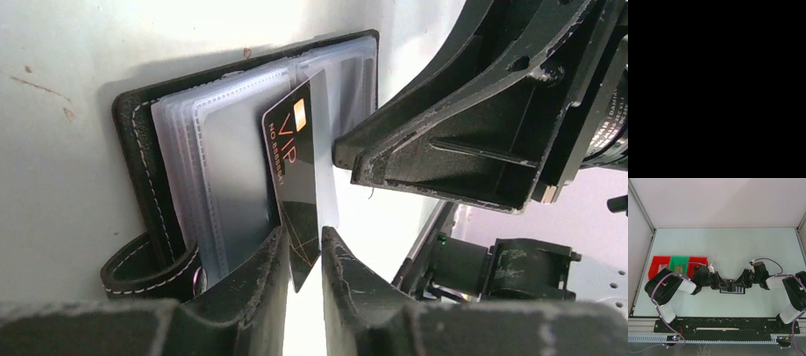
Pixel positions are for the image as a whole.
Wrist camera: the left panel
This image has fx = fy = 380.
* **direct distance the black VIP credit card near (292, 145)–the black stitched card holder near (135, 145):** 0.06 m
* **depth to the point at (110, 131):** 0.10 m
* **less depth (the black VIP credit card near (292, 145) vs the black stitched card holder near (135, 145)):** the black stitched card holder
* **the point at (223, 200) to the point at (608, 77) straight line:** 0.17 m
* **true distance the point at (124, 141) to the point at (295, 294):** 0.13 m
